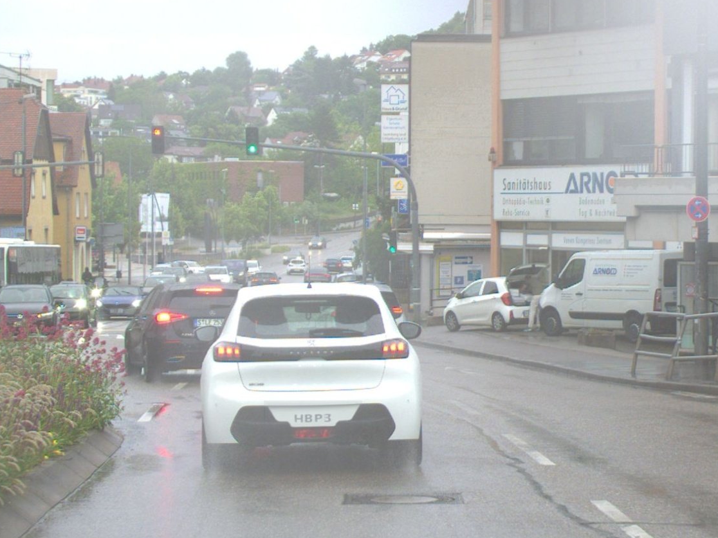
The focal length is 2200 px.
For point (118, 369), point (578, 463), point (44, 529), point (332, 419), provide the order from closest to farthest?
point (44, 529) < point (332, 419) < point (578, 463) < point (118, 369)

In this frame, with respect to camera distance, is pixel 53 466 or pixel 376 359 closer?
pixel 53 466

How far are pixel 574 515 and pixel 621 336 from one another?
36.9 m

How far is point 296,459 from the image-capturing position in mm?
15897

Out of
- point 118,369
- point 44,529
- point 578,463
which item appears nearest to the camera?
point 44,529

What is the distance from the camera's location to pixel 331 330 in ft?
52.4

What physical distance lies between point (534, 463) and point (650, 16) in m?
49.9

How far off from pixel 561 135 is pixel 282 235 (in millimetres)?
49804

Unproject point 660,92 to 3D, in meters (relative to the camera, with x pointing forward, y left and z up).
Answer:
(58.88, -8.06, 4.70)

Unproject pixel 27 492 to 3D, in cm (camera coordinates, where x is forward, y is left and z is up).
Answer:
(1314, 197, -132)

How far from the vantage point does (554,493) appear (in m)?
16.0

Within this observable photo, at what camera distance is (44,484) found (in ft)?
45.6

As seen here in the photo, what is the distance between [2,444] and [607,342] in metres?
38.8

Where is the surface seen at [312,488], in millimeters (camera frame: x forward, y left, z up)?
(15925, 338, -1580)

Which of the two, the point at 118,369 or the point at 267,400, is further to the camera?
the point at 118,369

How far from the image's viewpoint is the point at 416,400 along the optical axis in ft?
52.5

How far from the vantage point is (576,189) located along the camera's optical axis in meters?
61.6

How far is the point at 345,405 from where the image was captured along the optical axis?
15908 mm

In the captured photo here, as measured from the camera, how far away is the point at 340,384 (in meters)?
15.9

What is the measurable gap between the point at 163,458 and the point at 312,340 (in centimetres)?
349

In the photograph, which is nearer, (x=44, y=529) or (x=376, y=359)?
(x=44, y=529)

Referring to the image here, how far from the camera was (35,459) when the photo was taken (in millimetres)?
13235

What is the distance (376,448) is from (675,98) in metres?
43.3
